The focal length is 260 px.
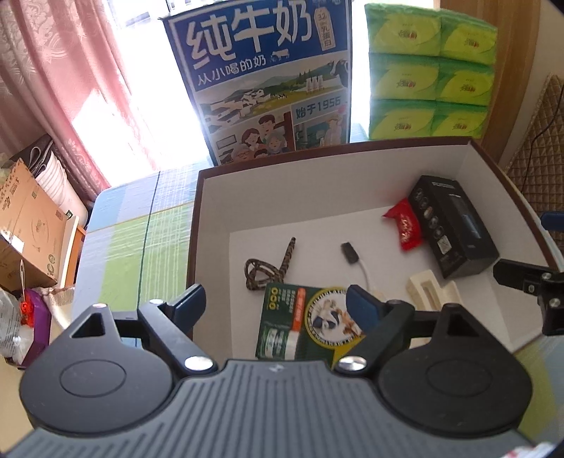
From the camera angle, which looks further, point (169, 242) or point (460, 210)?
point (169, 242)

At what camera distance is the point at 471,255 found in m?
0.227

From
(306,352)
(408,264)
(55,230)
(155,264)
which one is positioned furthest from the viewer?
(55,230)

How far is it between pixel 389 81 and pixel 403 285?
12.46 inches

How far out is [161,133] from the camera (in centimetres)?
121.1

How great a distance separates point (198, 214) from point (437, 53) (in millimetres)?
438

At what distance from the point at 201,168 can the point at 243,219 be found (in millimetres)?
184

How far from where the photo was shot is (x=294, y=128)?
348 mm

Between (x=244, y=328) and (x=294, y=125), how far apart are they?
27.0cm

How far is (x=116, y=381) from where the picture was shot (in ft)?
0.153

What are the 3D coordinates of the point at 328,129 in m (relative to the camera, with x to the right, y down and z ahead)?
(0.079, -0.146, 0.378)

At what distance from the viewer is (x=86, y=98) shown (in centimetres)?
92.4

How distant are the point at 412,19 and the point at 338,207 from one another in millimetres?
325

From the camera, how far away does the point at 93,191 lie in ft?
4.116

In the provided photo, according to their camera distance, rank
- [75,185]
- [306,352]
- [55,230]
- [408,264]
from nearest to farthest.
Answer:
1. [306,352]
2. [408,264]
3. [55,230]
4. [75,185]

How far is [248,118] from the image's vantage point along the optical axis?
12.00 inches

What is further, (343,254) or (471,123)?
(471,123)

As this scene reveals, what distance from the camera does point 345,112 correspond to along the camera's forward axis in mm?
366

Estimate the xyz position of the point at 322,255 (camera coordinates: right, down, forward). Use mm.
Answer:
(57, 38, 324)

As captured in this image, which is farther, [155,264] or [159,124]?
[159,124]

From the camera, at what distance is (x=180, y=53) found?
0.211 metres

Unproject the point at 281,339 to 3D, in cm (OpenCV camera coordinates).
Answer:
(0.4, 11.2, 24.2)

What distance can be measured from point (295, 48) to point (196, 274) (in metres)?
0.270
